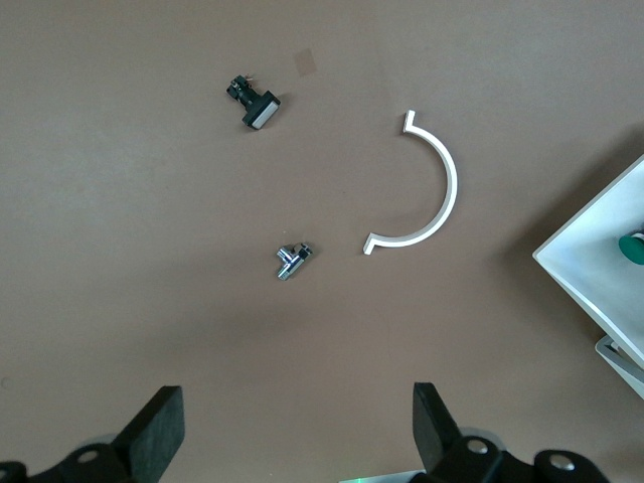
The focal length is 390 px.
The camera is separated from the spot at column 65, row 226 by 56.4 cm.
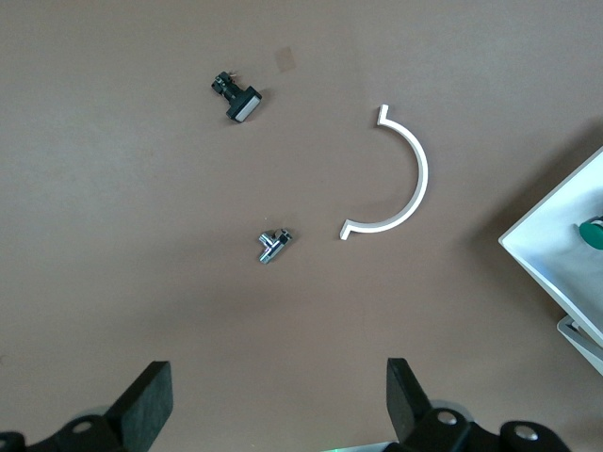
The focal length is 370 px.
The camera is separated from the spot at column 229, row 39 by 49.6 cm.
